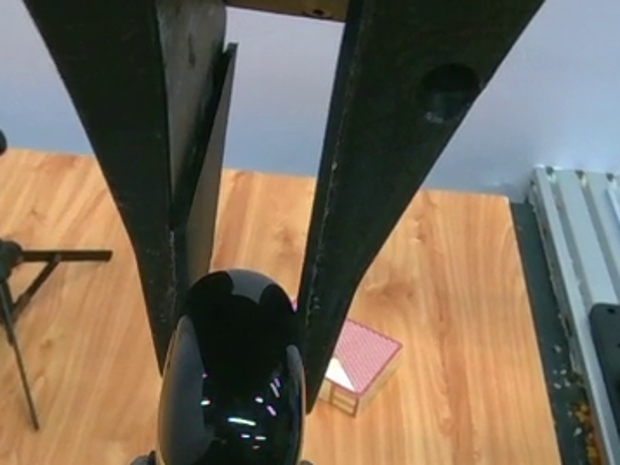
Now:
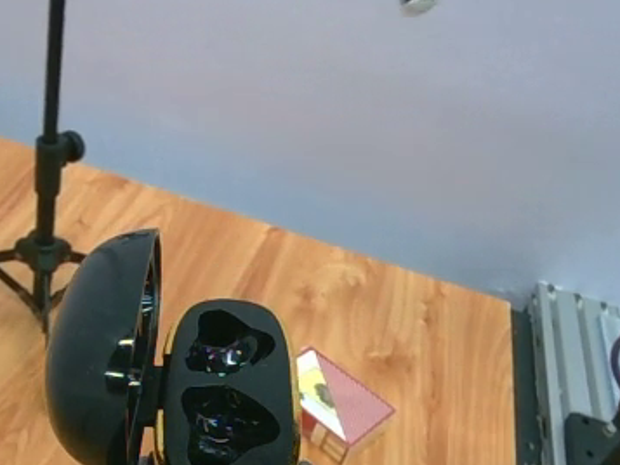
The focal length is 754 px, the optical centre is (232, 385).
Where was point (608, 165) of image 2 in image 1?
[587, 22]
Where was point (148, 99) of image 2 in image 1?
hidden
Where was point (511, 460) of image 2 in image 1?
[537, 371]
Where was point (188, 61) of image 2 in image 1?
hidden
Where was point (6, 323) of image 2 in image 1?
out of view
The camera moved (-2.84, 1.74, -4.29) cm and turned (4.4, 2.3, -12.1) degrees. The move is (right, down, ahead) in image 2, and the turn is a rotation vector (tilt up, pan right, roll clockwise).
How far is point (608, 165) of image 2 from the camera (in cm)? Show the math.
Match in image 1: (587, 22)
Lens distortion: small
Without the rotation = (587, 22) rotated by (-4.4, -2.3, 12.1) degrees = (600, 171)
Parallax in x = 600 - 608 = -8 px, too small to triangulate
Depth ≈ 71.9 cm
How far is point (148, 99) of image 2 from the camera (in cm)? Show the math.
Match in image 1: hidden, so can't triangulate
Depth ≈ 79.0 cm
